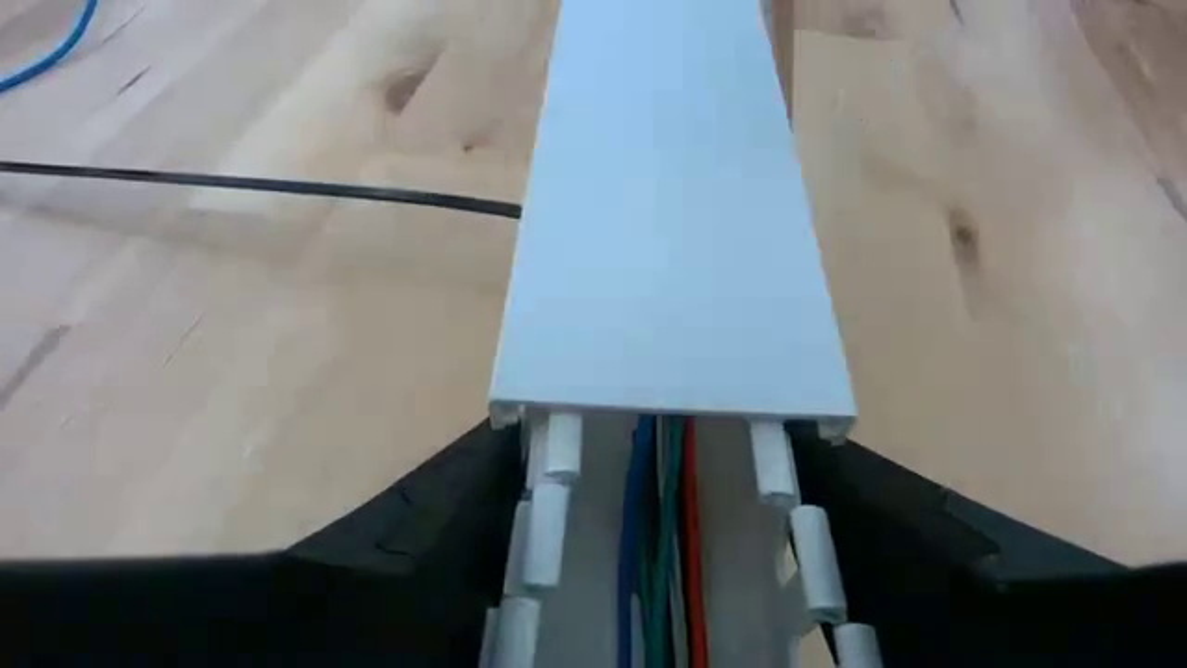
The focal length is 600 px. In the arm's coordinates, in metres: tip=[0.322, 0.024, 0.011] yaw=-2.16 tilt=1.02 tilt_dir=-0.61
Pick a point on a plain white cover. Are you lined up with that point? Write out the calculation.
Plain white cover: at (670, 318)
Going straight down, the gripper lands at: (654, 443)
Gap right in the picture ~ -0.001 m
Gap up in the picture ~ 0.004 m
Picture right, in the arm's axes = (cos(yaw), sin(yaw)) = (cos(-2.16), sin(-2.16)) = (-0.556, -0.831)
Picture up, in the arm's axes = (-sin(yaw), cos(yaw)) = (0.831, -0.556)
Move = gap right * picture right + gap up * picture up = -0.001 * (-0.556, -0.831) + 0.004 * (0.831, -0.556) = (0.004, -0.001) m
New position = tip + move = (0.322, 0.024) + (0.004, -0.001) = (0.326, 0.023) m
Length of the move = sqrt(0.004**2 + (-0.001)**2) = 0.004 m
Lined up (within 0.02 m)? 0.004 < 0.02, so yes
